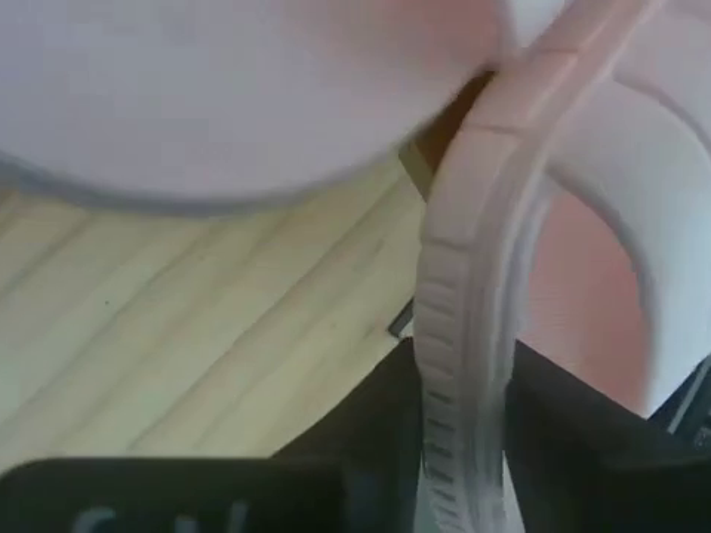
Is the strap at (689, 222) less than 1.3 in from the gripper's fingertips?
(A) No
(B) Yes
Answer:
A
